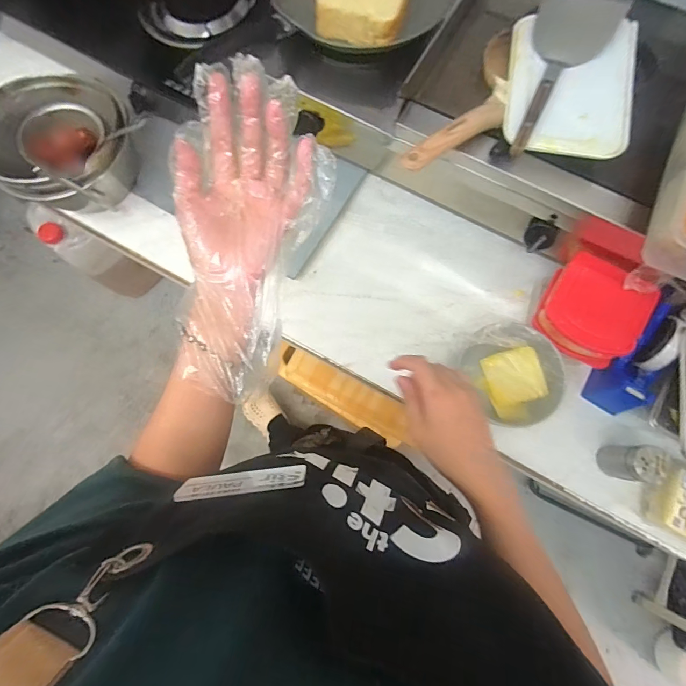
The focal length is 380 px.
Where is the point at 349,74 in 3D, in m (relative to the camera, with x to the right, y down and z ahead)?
(0.010, -0.405, 0.592)

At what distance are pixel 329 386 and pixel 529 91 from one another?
2.177 ft

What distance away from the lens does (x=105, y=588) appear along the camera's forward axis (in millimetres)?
167

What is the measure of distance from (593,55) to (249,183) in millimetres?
490

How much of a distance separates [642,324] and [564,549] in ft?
3.459

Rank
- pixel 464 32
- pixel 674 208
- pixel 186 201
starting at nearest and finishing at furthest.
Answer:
pixel 186 201 < pixel 674 208 < pixel 464 32

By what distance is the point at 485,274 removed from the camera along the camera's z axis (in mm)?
656

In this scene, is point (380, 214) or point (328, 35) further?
point (380, 214)

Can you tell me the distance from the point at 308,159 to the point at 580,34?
1.473 feet

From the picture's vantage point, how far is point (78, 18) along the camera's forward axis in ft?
2.524

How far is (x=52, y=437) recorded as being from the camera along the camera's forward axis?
1278 mm

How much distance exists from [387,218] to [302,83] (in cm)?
24.4

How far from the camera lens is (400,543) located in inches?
9.52

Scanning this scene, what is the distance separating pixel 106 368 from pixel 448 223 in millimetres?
1307

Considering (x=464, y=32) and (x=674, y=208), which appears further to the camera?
(x=464, y=32)

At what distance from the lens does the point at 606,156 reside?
464mm

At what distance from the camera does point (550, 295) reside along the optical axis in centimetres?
57.3

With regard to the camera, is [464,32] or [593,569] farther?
[593,569]

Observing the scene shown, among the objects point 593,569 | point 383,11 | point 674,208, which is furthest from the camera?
point 593,569

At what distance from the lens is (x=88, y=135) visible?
2.188 ft

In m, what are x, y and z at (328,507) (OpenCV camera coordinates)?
(-0.009, 0.106, 0.244)

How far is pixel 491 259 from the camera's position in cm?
65.1

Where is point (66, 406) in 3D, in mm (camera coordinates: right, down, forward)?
(-935, 216, 1300)
